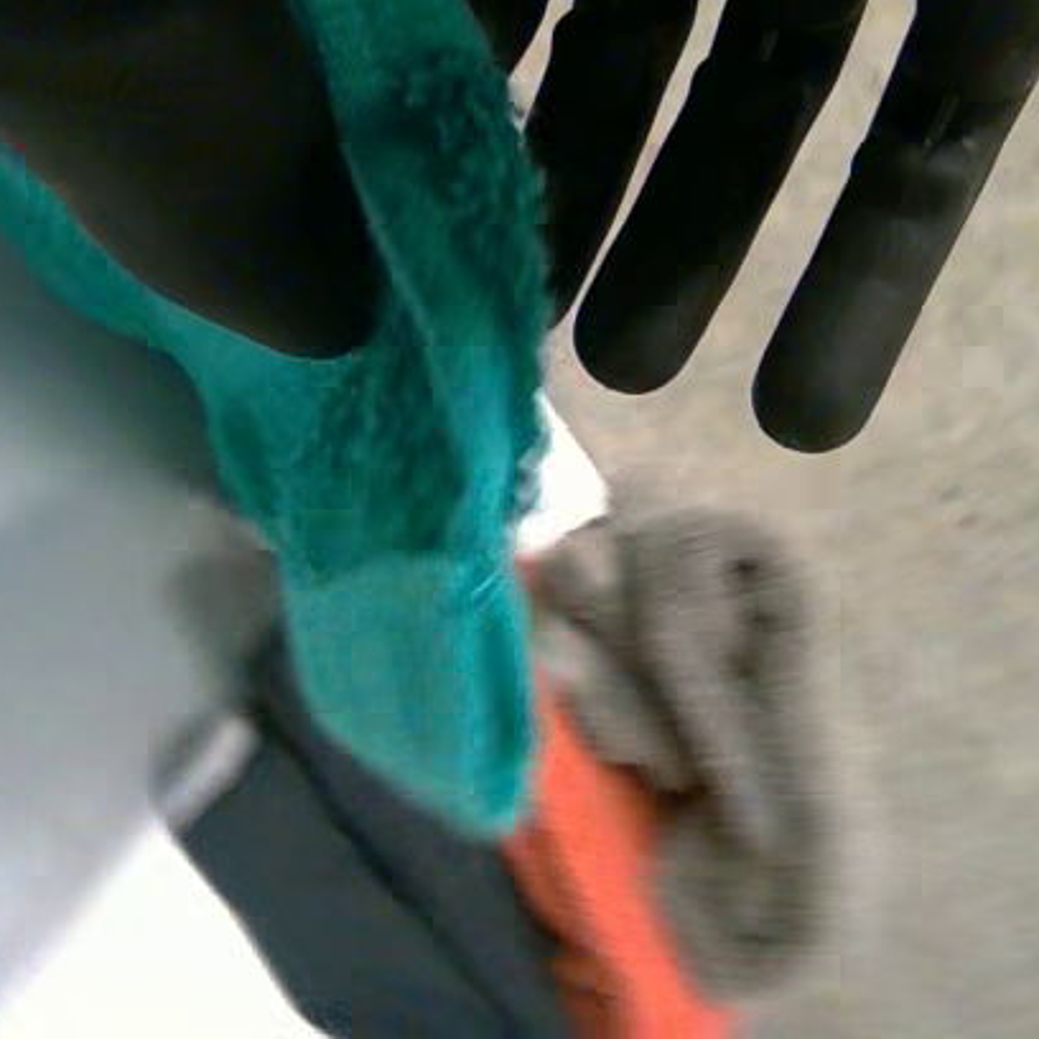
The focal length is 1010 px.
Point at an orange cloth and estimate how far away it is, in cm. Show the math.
Pixel: (579, 862)
Opposite edges: (528, 901), (649, 855)
Size in pixels = √((649 − 528)² + (901 − 855)²) = 129 px
Actual size ≈ 4.3 cm
Distance from the camera = focal length × actual size ÷ size in pixels = 1010 × 4.3 ÷ 129 = 33.7 cm
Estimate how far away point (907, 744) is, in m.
0.738
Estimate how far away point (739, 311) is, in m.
0.687
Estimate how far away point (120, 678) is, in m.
0.332
